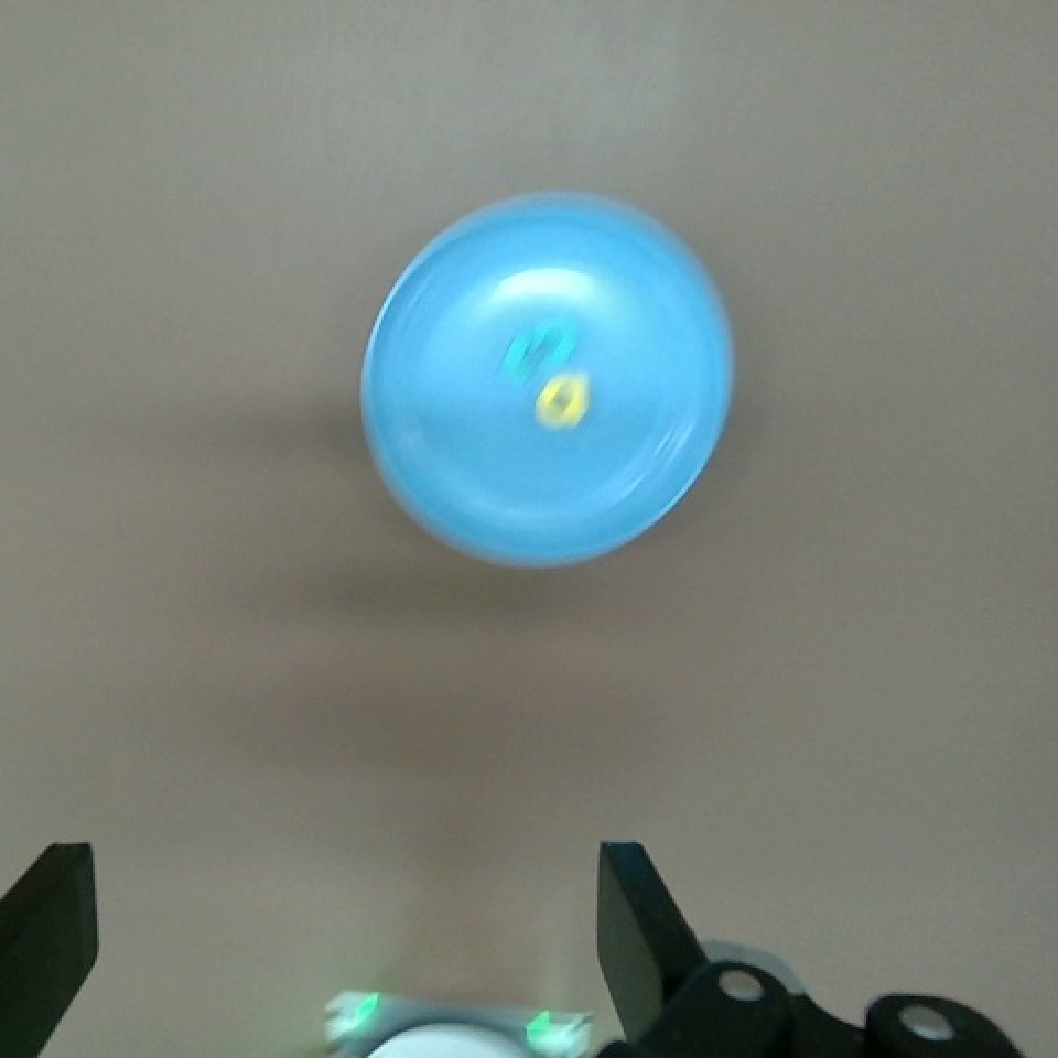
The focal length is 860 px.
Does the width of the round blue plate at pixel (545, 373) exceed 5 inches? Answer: Yes
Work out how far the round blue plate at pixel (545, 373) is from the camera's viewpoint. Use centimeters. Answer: 48 centimeters, roughly.
